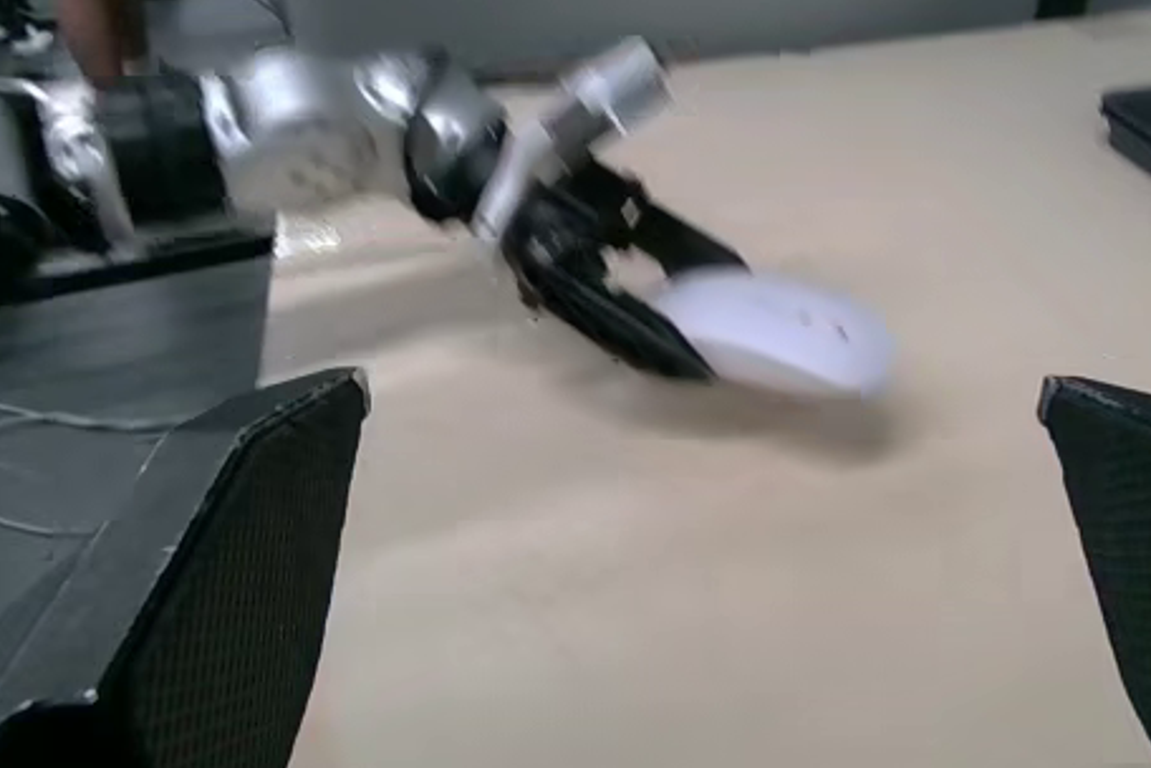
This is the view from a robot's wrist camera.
How far does the mouse extend at its longest? [cm] A rough figure will do. Don't use digits.
nine centimetres
